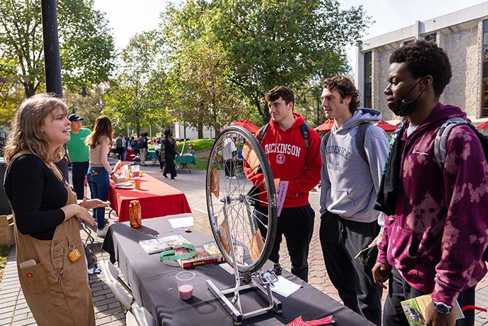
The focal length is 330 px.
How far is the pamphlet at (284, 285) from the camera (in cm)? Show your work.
Edge pixels: (277, 276), (300, 288)
Actual size ≈ 15.1 cm
Size in pixels = √((300 − 277)² + (288 − 276)²) = 26 px
Distance = focal length × actual size / size in pixels = 330 × 15.1 / 26 = 191.7 cm
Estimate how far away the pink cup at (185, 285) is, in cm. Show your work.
Edge pixels: (186, 270), (182, 299)
Actual size ≈ 17.9 cm
Size in pixels = √((186 − 182)² + (299 − 270)²) = 29 px
Distance = focal length × actual size / size in pixels = 330 × 17.9 / 29 = 203.7 cm
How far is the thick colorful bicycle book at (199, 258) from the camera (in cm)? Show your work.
Edge pixels: (176, 261), (221, 254)
Actual size ≈ 32.7 cm
Size in pixels = √((221 − 176)² + (261 − 254)²) = 46 px
Distance = focal length × actual size / size in pixels = 330 × 32.7 / 46 = 234.6 cm
